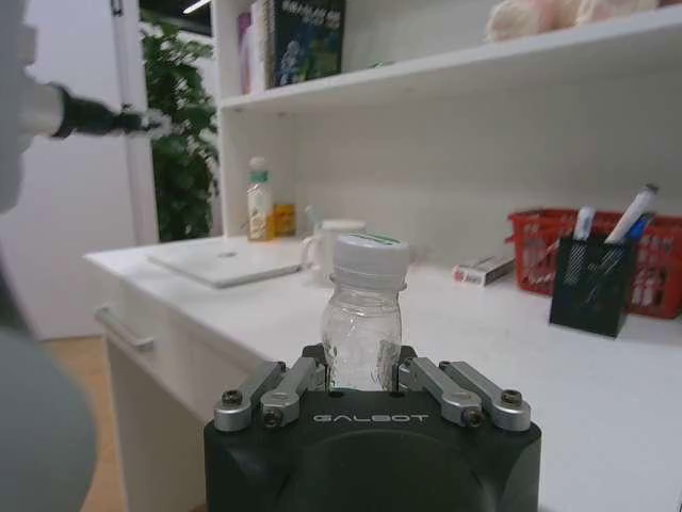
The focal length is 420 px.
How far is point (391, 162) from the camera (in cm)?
95.0
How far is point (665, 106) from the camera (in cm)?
59.3
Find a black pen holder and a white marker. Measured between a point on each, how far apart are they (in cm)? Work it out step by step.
Black pen holder: at (593, 280), depth: about 45.8 cm
White marker: at (643, 202), depth: about 46.5 cm
Offset in the image plane: about 10.7 cm
Depth offset = 46.5 - 45.8 = 0.7 cm
Distance = sqrt(offset in the image plane^2 + depth offset^2) = sqrt(10.7^2 + 0.7^2) = 10.7 cm
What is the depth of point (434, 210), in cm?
88.9
